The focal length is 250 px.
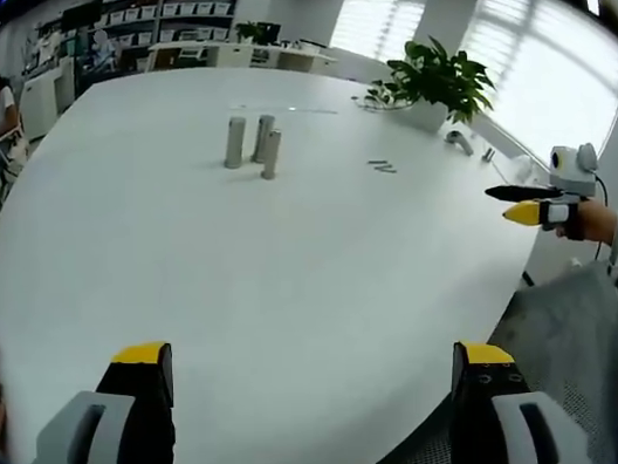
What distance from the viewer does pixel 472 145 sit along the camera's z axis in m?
0.958

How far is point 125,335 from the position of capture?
13.2cm

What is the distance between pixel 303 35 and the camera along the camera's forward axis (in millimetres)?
3836

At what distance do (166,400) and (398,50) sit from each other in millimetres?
3599

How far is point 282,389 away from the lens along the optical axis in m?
0.141

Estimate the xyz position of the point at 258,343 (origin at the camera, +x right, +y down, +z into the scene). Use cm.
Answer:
(-3.6, 7.9, 16.1)

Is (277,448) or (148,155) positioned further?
(148,155)

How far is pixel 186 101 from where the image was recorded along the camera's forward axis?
0.460 m

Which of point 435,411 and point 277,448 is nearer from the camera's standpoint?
point 277,448

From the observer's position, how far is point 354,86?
1099mm

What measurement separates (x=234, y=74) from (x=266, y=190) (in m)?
0.736

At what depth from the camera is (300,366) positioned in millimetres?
157

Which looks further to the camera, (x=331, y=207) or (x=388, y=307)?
(x=331, y=207)

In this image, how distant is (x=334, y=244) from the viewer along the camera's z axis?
25.2cm

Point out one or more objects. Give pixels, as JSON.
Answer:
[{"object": "pins", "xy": [263, 141]}]

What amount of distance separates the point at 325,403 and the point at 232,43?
3.228 metres

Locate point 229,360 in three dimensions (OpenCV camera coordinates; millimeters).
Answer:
(-54, 87, 147)

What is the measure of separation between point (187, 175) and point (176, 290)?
0.161 meters
